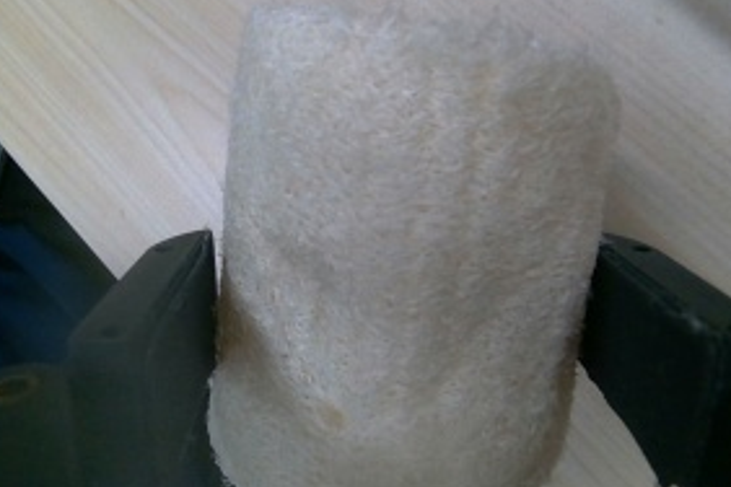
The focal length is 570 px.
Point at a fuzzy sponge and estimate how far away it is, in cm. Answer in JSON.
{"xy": [405, 312], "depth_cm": 7.4}
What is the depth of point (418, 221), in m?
0.070
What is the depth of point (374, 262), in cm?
7.2
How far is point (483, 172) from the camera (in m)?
0.069
